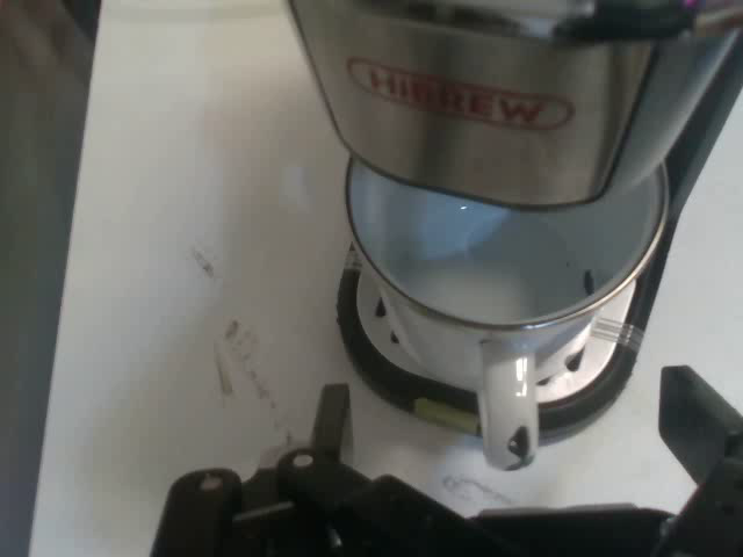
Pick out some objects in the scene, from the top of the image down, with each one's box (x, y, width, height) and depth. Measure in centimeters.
- silver coffee machine: [289, 0, 454, 468], 10.0 cm
- white enamel mug: [346, 160, 322, 310], 26.2 cm

